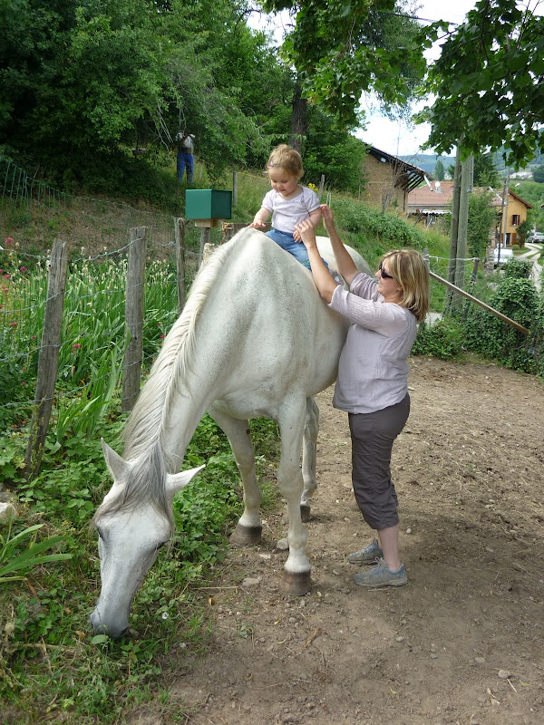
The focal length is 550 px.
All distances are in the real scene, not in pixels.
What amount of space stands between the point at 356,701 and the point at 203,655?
2.28 feet

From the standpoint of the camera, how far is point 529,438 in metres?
5.73

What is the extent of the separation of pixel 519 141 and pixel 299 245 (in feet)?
5.66

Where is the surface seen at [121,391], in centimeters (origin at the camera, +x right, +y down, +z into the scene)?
(-114, 22, 419)

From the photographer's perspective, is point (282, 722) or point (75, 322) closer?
point (282, 722)

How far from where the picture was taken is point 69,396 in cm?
409

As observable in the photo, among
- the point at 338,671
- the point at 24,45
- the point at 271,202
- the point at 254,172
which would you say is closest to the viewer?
the point at 338,671

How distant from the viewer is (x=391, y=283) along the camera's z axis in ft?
9.32

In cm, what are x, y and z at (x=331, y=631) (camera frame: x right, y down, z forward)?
(30, 134, 276)

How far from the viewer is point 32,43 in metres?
10.6

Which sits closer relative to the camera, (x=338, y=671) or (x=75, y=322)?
(x=338, y=671)

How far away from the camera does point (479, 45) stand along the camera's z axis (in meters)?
3.58

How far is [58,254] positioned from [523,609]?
3.29m

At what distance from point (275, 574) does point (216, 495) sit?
2.55ft

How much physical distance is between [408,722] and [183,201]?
568 inches

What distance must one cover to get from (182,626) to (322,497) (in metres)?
1.71

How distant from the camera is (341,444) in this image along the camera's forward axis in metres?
5.11

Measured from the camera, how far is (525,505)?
14.0ft

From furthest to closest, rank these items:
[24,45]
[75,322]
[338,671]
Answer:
1. [24,45]
2. [75,322]
3. [338,671]

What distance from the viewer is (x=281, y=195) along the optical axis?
3.34 metres

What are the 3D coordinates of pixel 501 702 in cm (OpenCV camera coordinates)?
(98, 145, 235)

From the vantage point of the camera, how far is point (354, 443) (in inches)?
117

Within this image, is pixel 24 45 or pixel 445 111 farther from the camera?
pixel 24 45
